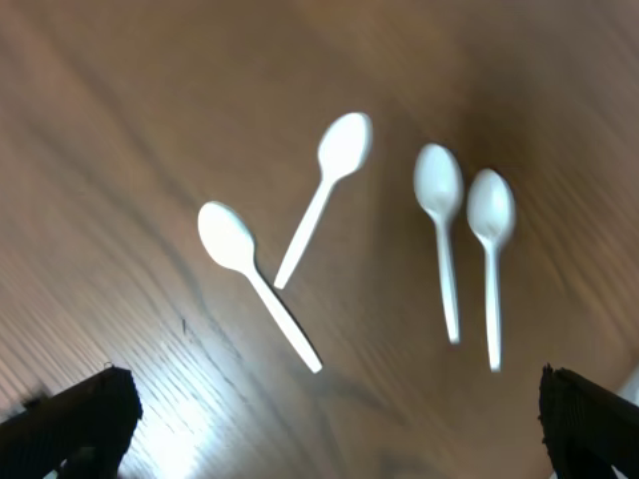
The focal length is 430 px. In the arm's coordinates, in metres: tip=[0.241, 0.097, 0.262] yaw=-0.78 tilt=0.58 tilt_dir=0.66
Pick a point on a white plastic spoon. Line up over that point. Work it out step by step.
White plastic spoon: at (487, 208)
Where the gripper would land: (302, 318)
Error right in the image ~ 0.161 m
Error up in the image ~ 0.097 m
Image right, in the arm's axes = (cos(yaw), sin(yaw)) = (cos(-0.78), sin(-0.78)) = (0.711, -0.703)
Image up, in the arm's axes = (-sin(yaw), cos(yaw)) = (0.703, 0.711)
Move = error right * image right + error up * image up = 0.161 * (0.711, -0.703) + 0.097 * (0.703, 0.711) = (0.183, -0.044) m
Target = tip + move = (0.241, 0.097) + (0.183, -0.044) = (0.424, 0.053) m
Length of the move = sqrt(0.183**2 + (-0.044)**2) = 0.188 m
Lined up before moving (within 0.02 m)? 0.188 >= 0.02, so no
